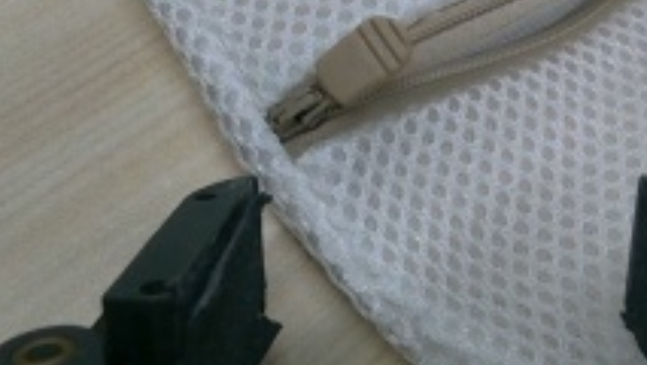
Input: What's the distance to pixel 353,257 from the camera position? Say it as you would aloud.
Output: eleven centimetres
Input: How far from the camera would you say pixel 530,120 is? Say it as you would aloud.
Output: thirteen centimetres
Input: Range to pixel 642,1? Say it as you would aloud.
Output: fourteen centimetres
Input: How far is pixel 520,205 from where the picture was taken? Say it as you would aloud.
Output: twelve centimetres
